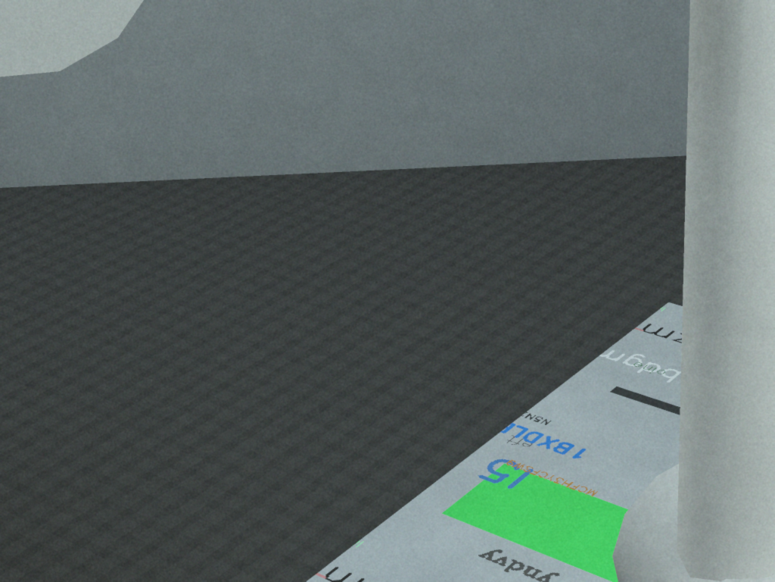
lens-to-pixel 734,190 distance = 51 centimeters
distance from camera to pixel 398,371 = 267 centimeters
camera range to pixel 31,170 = 335 centimeters
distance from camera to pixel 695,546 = 57 centimeters
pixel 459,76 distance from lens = 331 centimeters
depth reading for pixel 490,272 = 297 centimeters
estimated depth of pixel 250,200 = 327 centimeters
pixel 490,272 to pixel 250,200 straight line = 55 centimeters
